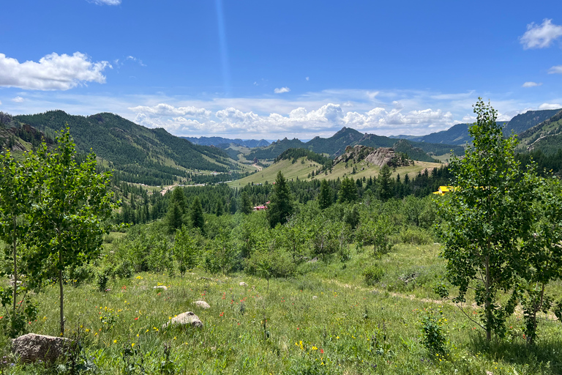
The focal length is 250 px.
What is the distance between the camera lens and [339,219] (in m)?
62.7

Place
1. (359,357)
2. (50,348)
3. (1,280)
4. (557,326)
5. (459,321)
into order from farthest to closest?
(1,280)
(459,321)
(557,326)
(359,357)
(50,348)

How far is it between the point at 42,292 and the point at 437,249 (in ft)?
141

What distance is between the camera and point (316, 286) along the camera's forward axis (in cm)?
2355

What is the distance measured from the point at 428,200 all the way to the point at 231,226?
184ft

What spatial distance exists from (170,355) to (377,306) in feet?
43.6

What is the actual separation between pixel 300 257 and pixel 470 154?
111ft

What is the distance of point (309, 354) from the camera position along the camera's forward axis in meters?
7.70

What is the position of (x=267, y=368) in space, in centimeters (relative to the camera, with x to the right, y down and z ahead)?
(-41, 546, 766)

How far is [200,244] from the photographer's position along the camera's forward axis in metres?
55.6

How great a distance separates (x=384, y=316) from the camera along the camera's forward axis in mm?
14258

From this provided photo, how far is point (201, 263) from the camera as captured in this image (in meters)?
34.2

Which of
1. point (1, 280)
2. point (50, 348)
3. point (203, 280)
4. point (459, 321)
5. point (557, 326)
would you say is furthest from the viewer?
point (203, 280)

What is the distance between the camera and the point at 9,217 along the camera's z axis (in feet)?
22.6

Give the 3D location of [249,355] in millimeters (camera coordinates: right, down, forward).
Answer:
(-1048, 5530, 8344)

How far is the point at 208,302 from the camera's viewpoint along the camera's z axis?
15.1 meters

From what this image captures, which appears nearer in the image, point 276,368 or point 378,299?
point 276,368

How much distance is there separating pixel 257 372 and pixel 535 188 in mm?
10297

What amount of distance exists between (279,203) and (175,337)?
6737 cm

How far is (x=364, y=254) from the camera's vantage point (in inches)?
1496

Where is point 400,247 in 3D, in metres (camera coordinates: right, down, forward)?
(18.92, 9.55, 40.06)

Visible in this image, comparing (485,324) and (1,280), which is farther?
(1,280)

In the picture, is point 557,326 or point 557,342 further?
point 557,326
